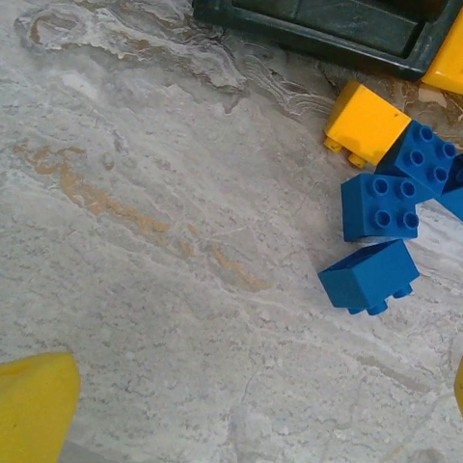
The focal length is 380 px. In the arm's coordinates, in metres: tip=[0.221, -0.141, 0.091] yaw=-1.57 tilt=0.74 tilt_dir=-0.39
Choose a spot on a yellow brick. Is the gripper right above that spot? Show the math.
Yellow brick: pixel (366, 123)
Where the gripper would land: (206, 350)
Gap right in the picture ≈ 0.071 m
Gap up in the picture ≈ 0.107 m
Picture right, in the arm's axes = (cos(yaw), sin(yaw)) = (cos(-1.57), sin(-1.57)) = (0.001, -1.000)
Picture up, in the arm's axes = (-sin(yaw), cos(yaw)) = (1.000, 0.001)
Move = gap right · picture right + gap up · picture up = 0.071 · (0.001, -1.000) + 0.107 · (1.000, 0.001) = (0.107, -0.071) m
Target = tip + move = (0.221, -0.141) + (0.107, -0.071) = (0.328, -0.212) m
Length of the move = √(0.107² + (-0.071)²) = 0.128 m
Lined up (within 0.02 m)? 0.128 ≥ 0.02, so no
